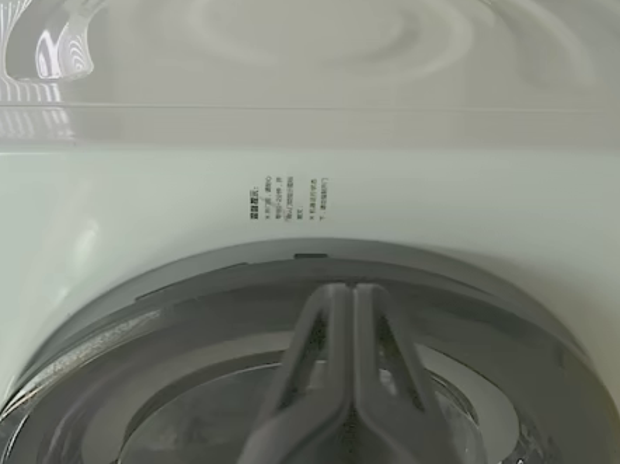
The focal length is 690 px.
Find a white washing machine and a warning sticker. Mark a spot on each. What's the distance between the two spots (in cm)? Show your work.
White washing machine: pixel (44, 182), depth ≈ 40.0 cm
Warning sticker: pixel (286, 199), depth ≈ 41.9 cm
Offset in the image plane ≈ 14.0 cm
Depth offset = 41.9 - 40.0 = 1.9 cm
Distance = sqrt(offset in the image plane^2 + depth offset^2) = sqrt(14.0^2 + 1.9^2) = 14.1 cm
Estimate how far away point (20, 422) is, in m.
0.45
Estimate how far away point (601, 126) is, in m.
0.44
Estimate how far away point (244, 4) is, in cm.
64.8
